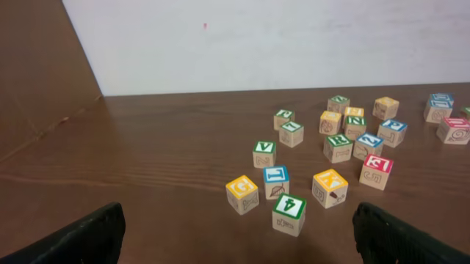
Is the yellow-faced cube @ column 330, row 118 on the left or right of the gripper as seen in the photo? Right
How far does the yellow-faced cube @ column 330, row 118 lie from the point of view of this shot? 407 mm
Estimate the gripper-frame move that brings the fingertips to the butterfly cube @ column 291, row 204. Right 61 mm; down 116 mm; forward 130 mm
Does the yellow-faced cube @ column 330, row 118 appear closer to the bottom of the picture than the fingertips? No
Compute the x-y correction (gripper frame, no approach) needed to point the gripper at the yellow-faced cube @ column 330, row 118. Right 161 mm; down 86 mm
